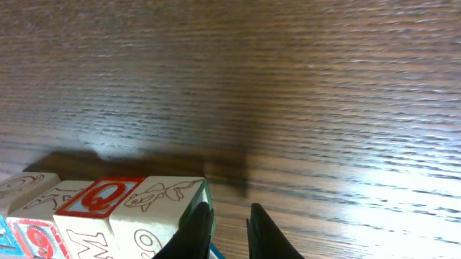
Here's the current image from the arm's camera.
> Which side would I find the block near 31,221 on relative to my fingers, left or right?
Left
